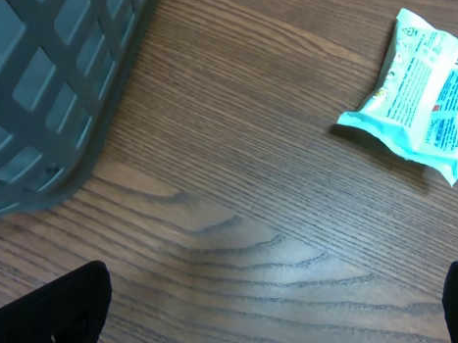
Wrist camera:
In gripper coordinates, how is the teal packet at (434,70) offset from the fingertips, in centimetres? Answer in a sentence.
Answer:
From the current fingertip position, the teal packet is reached by moving 11.8 centimeters right, 3.5 centimeters up and 16.6 centimeters forward.
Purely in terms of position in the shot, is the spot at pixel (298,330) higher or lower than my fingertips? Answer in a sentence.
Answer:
In the shot, the spot at pixel (298,330) appears lower than the fingertips.
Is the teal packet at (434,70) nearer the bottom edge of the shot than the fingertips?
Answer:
No.
